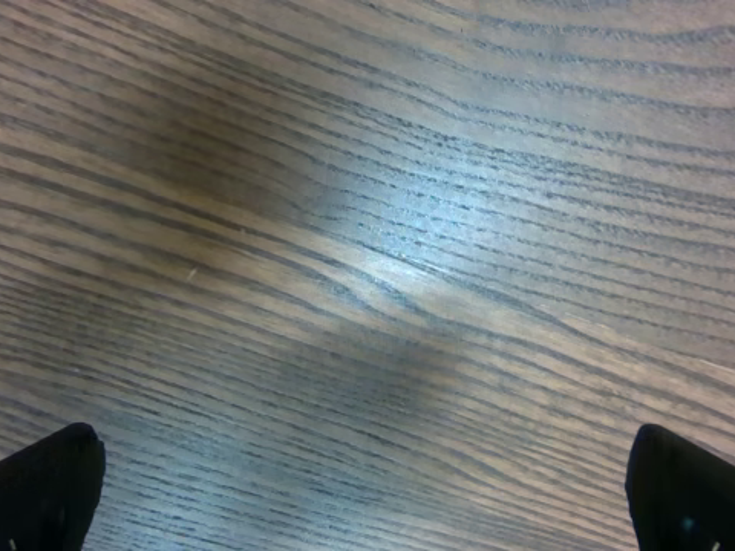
Estimate how far from the lens the spot at pixel 674,159 is. (Unit: cm)
Answer: 16.4
camera to the spot at pixel 299,202 distance pls
(Unit: cm)
Answer: 15.1
please estimate depth for the spot at pixel 62,32
(Unit: cm)
Answer: 13.8
Estimate the camera's range to the spot at pixel 663,412. (Unit: cm)
Answer: 17.5
